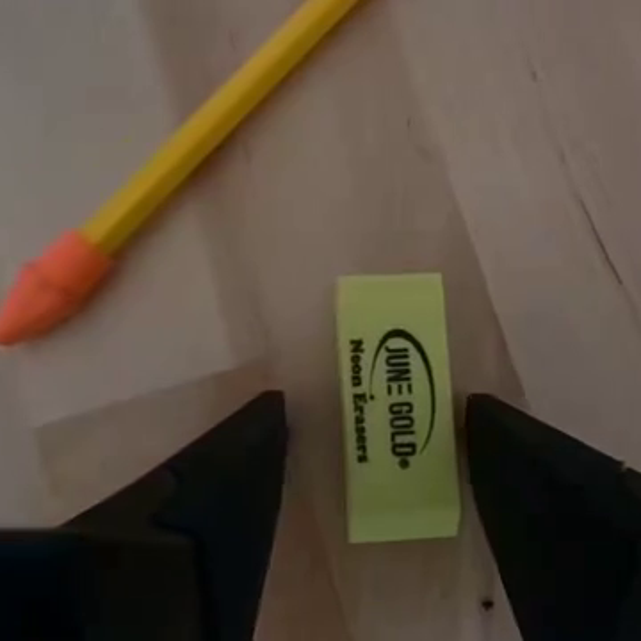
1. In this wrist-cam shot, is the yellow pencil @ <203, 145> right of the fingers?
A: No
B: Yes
A
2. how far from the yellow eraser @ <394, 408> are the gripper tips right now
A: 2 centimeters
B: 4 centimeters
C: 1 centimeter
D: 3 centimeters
C
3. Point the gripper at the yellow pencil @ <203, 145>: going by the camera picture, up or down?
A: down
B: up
B
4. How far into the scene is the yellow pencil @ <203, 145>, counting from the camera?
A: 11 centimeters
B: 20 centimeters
A
